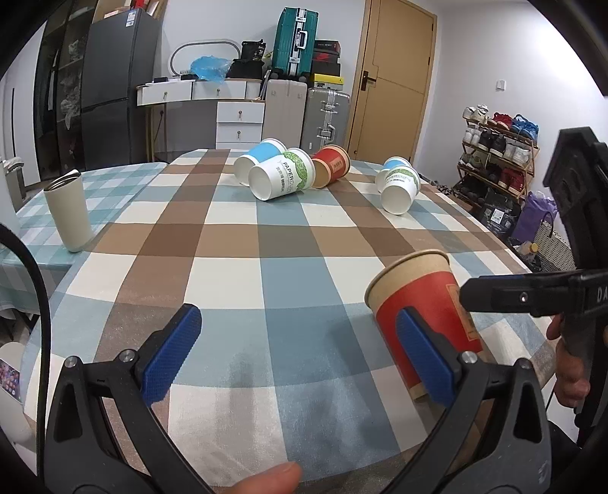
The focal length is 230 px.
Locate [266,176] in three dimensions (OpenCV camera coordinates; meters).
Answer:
(-0.052, -0.103, 0.351)

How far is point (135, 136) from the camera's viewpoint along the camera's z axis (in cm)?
178.0

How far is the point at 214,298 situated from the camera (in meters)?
0.195

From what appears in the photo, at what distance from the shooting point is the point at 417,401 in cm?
12.8

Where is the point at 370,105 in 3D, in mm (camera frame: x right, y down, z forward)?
(898, -1770, 2534)

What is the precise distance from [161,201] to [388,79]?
318.7 cm

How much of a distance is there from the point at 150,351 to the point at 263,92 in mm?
2072

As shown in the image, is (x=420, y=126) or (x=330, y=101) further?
(x=420, y=126)

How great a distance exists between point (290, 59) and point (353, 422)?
219.9 cm

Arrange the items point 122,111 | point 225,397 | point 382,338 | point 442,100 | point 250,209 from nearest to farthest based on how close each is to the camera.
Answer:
point 225,397 < point 382,338 < point 250,209 < point 122,111 < point 442,100

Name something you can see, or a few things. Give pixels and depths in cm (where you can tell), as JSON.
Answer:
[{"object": "checked tablecloth", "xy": [266, 243], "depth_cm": 27.9}, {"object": "grey tumbler", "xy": [68, 209]}]

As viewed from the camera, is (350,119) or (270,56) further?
(350,119)

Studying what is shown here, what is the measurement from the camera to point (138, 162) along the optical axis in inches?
78.19

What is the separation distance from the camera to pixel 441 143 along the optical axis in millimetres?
2549

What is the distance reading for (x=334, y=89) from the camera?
6.192ft

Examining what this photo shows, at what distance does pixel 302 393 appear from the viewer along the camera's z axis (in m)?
0.134

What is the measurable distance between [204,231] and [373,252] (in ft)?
0.720

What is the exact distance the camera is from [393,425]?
114mm
